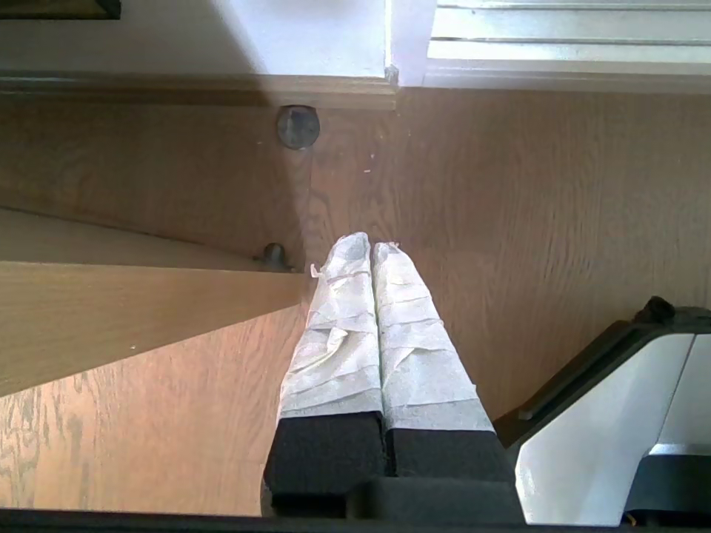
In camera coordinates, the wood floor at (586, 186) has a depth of 65.5 centimetres.
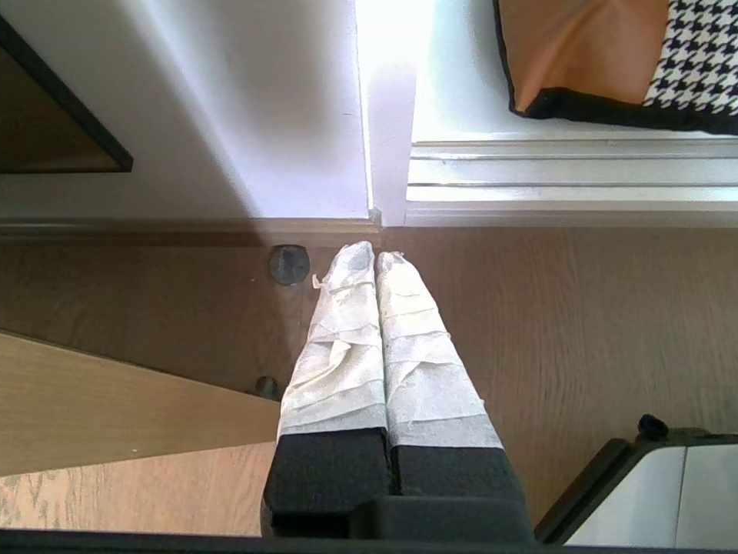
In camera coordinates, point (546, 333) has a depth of 70.3 centimetres.
